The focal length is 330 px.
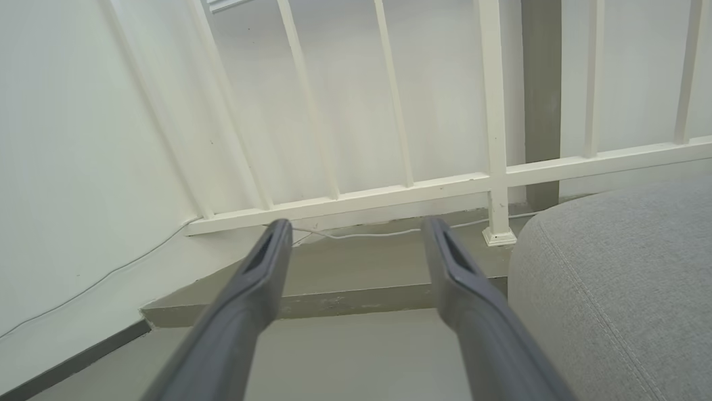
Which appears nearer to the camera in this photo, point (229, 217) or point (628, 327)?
point (628, 327)

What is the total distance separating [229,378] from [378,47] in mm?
946

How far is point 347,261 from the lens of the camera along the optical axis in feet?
2.958

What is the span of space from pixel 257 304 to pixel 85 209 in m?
0.940

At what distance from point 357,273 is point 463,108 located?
1.779 feet

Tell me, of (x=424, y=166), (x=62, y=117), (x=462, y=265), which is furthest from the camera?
(x=424, y=166)

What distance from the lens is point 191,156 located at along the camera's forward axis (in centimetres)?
88.4

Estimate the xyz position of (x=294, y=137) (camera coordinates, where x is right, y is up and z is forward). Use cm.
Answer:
(-18.9, 19.7, 102.7)

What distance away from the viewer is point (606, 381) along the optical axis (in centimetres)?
26.7

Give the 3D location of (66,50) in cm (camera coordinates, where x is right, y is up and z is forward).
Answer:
(-63.6, 33.0, 68.5)

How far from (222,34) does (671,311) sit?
3.510ft

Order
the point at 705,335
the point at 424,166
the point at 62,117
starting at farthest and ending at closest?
the point at 424,166 > the point at 62,117 > the point at 705,335

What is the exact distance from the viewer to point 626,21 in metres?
0.724

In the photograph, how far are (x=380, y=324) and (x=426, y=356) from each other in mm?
136

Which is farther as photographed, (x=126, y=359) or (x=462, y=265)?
(x=126, y=359)

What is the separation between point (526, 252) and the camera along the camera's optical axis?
452 millimetres

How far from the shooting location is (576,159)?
74.0 cm

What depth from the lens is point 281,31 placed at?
0.907m

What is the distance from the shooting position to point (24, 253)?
0.721 m

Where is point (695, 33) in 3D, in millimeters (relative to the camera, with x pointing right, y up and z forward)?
(647, 318, 614)

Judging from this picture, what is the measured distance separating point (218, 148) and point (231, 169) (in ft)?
0.232

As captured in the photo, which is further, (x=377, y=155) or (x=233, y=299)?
(x=377, y=155)

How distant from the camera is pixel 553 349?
0.350 metres
